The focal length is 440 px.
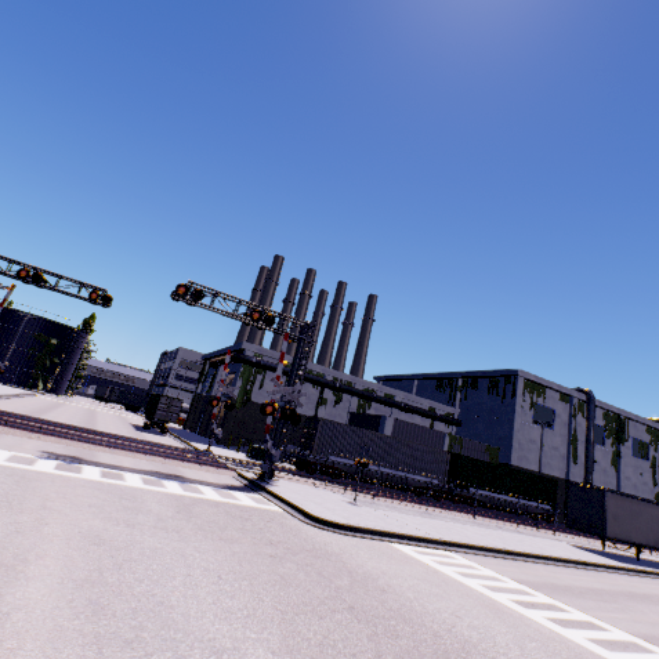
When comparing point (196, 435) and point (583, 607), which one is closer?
point (583, 607)

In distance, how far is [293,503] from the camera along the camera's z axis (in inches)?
706

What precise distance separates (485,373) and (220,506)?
4777 centimetres

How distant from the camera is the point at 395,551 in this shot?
14.8m

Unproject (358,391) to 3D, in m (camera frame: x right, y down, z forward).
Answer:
(3.52, 7.28, 53.13)

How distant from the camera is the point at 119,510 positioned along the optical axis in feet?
38.3

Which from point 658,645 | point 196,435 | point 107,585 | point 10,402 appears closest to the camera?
point 107,585

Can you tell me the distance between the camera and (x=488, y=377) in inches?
2270

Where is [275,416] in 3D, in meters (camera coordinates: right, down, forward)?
(-2.77, 4.50, 23.68)

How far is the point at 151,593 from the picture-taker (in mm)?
7185

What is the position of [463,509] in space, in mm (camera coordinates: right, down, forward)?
(10327, 13670, 35095)

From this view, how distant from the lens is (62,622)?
574cm

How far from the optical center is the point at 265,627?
6.94 meters

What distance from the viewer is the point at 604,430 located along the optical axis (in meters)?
59.8

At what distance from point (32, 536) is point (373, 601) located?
6.47 meters

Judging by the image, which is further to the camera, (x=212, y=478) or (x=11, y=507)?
(x=212, y=478)

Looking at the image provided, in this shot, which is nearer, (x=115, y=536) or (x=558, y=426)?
(x=115, y=536)

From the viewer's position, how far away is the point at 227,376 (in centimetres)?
5482

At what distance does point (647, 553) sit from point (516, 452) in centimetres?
1416

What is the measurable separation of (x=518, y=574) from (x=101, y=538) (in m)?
13.7

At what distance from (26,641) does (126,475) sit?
12581 millimetres

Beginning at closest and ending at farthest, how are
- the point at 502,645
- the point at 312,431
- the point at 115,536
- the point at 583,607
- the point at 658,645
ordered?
the point at 502,645
the point at 115,536
the point at 658,645
the point at 583,607
the point at 312,431

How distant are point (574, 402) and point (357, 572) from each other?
55214 mm
